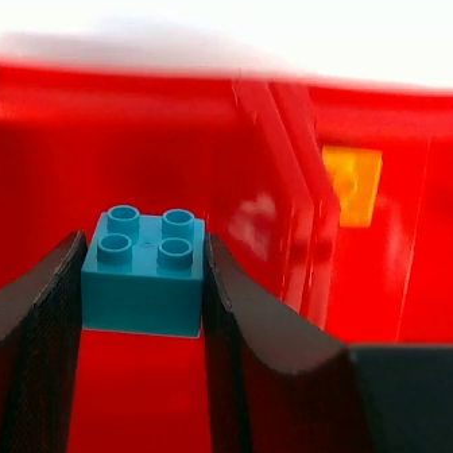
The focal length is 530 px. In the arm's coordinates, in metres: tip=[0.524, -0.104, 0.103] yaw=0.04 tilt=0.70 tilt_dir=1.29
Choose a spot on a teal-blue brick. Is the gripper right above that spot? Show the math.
Teal-blue brick: pixel (142, 279)
Where the gripper would land: (144, 241)
Error right in the image ≈ -0.006 m
Error up in the image ≈ -0.001 m
Image right, in the arm's axes = (cos(yaw), sin(yaw)) = (cos(0.04), sin(0.04)) = (0.999, 0.040)
Image up, in the arm's axes = (-sin(yaw), cos(yaw)) = (-0.040, 0.999)
Move = error right · image right + error up · image up = -0.006 · (0.999, 0.040) + (-0.001) · (-0.040, 0.999) = (-0.006, -0.001) m
Target = tip + move = (0.524, -0.104) + (-0.006, -0.001) = (0.518, -0.105) m
Length of the move = √((-0.006)² + (-0.001)²) = 0.006 m
Lined up (within 0.02 m)? 0.006 < 0.02, so yes
